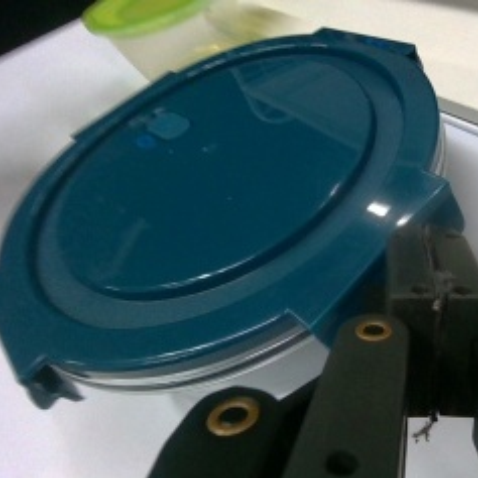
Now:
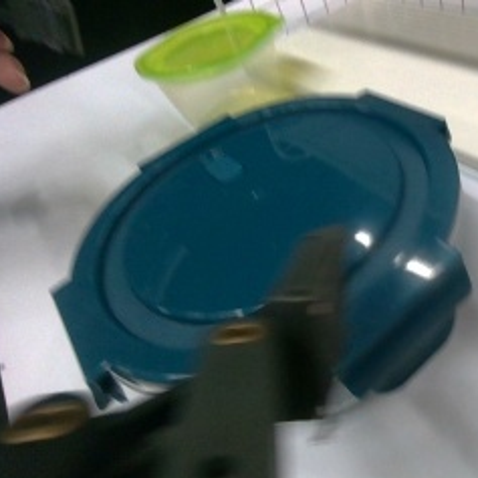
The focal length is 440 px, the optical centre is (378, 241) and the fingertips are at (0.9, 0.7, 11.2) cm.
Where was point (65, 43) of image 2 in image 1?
out of view
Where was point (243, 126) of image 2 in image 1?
[189, 78]
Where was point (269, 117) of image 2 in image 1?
[215, 63]
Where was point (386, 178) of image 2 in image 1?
[353, 115]
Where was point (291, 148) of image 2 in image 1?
[247, 97]
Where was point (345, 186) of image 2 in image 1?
[309, 131]
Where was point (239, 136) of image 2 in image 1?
[186, 90]
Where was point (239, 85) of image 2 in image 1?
[201, 39]
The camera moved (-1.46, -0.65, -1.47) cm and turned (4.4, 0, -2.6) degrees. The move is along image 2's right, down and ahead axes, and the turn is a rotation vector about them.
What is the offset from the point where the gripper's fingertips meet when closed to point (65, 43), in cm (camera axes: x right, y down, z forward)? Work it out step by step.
Same point in image 1: out of view, so can't triangulate
Depth ≈ 22.3 cm
Right of the camera ≈ -16.0 cm
Down from the camera ≈ -10.2 cm
Offset = (right, down, depth) - fingertips = (-16.0, -10.2, 22.3) - (0.9, 0.7, 11.2) = (-16.9, -10.9, 11.1) cm
Between the fingers? no
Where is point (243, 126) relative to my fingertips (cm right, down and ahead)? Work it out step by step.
Same point in image 1: (189, 78)
Lens distortion: small
With the camera's turn undone = (189, 78) rotated by (-4.4, 0, 2.6) degrees = (200, 107)
Parallax in x = 200 - 243 = -43 px
Pixels from centre = 200 - 378 = -178 px
Depth = (focal length * move right - pixels from centre * move ahead) / parallax = (440 * (-1.46) - (-178) * (-1.47)) / (-43) = (-642.4 - 261.66) / (-43) = -904.06 / (-43) = 21.0 cm
Right of the camera = (x - centre x) * depth / focal length = (243 - 378) * 21.0 / 440 = -6.4 cm
Down from the camera = (y - centre y) * depth / focal length = (126 - 241) * 21.0 / 440 = -5.5 cm
Offset = (right, down, depth) - fingertips = (-6.4, -5.5, 21.0) - (0.9, 0.7, 11.2) = (-7.3, -6.2, 9.8) cm
Between the fingers? no
